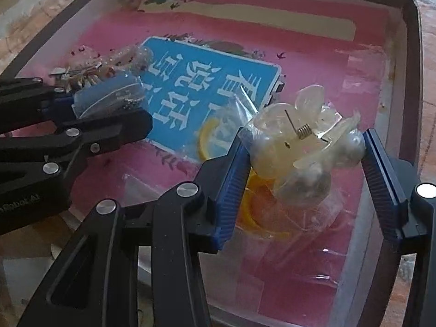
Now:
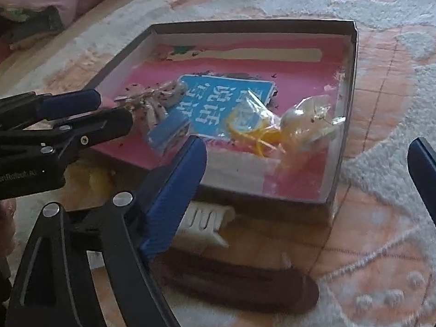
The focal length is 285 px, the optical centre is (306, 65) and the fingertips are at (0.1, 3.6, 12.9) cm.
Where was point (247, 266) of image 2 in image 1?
out of view
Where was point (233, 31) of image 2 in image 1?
out of view
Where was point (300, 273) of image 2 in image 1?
out of view
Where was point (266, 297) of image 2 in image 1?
out of view
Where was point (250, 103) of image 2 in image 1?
[235, 108]
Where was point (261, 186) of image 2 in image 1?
[232, 294]
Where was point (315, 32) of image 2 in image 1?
out of view
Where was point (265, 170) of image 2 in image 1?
[245, 252]
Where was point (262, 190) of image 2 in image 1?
[234, 304]
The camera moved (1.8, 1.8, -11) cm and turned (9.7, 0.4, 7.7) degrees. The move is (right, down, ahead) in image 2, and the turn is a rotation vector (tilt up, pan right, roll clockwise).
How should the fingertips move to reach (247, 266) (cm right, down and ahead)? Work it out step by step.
In image 1: out of view, so can't triangulate
Depth by eye: about 14.5 cm
Right of the camera: about -3.7 cm
Down from the camera: about 12.8 cm
From the fingertips = (right, down, depth) - fingertips = (-3.7, 12.8, 14.5) - (0.1, 3.6, 12.9) = (-3.8, 9.2, 1.6) cm
Between the fingers? no
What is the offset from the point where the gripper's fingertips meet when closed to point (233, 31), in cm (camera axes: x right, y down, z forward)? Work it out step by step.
In image 1: out of view, so can't triangulate
Depth by eye: about 36.4 cm
Right of the camera: about -9.5 cm
Down from the camera: about -4.5 cm
From the fingertips = (right, down, depth) - fingertips = (-9.5, -4.5, 36.4) - (0.1, 3.6, 12.9) = (-9.6, -8.1, 23.5) cm
Between the fingers? no
